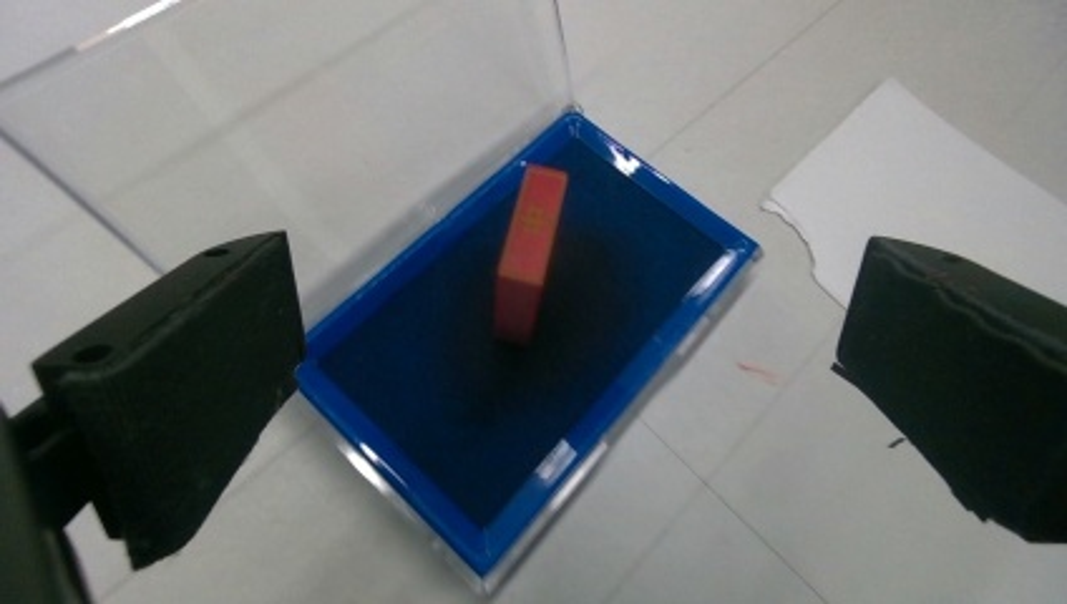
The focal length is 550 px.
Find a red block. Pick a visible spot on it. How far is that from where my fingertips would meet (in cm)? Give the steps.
Where the fingertips would meet: pixel (557, 278), depth ≈ 10.8 cm
Red block: pixel (539, 207), depth ≈ 13.3 cm
Ahead = object depth - fingertip depth = 13.3 - 10.8 = 2.5 cm
Right of the fingertips ≈ -0.3 cm
Down from the fingertips ≈ -1.8 cm
Distance = sqrt(ahead^2 + right^2 + down^2) = sqrt(2.5^2 + (-0.3)^2 + (-1.8)^2) = 3.1 cm
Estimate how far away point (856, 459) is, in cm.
17.0
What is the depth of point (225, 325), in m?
0.07
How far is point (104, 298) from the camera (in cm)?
17.3
